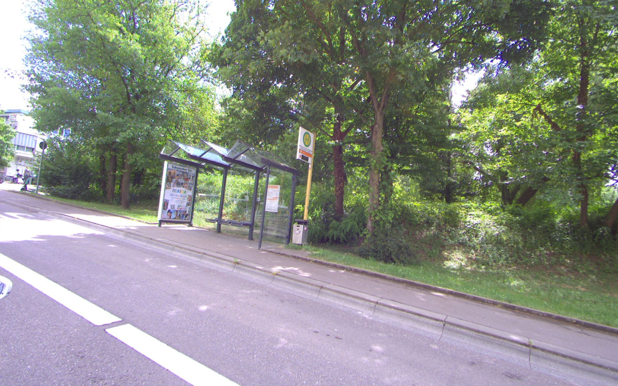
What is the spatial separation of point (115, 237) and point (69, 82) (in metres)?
11.1

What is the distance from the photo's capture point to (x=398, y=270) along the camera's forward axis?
7.37 meters

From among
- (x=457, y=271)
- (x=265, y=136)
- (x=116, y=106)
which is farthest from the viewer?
(x=116, y=106)

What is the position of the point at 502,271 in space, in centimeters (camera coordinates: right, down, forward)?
(583, 227, 950)

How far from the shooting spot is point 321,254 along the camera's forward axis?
331 inches

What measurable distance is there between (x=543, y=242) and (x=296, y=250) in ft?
28.2

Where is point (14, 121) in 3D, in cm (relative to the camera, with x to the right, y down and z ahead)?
(-4465, -1049, 4876)

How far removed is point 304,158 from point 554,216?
10072 millimetres

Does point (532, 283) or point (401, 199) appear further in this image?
point (401, 199)

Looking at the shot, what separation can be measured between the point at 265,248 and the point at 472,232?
7965mm

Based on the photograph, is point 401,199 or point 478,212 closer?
point 478,212

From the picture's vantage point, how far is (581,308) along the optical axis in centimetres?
600

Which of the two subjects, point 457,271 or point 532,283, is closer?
point 532,283

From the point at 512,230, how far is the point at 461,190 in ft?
30.9

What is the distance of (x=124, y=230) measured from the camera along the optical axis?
29.4 ft

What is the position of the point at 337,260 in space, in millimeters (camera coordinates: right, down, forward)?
(731, 1635, 7970)

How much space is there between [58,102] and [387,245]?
13.5 m

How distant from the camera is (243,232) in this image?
13.5 metres

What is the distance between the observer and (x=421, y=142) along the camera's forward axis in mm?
11846

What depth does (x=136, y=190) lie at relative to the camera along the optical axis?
21106 mm

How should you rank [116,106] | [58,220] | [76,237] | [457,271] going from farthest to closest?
[116,106], [58,220], [457,271], [76,237]

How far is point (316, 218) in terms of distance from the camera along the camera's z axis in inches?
519

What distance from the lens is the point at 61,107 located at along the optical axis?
42.5ft
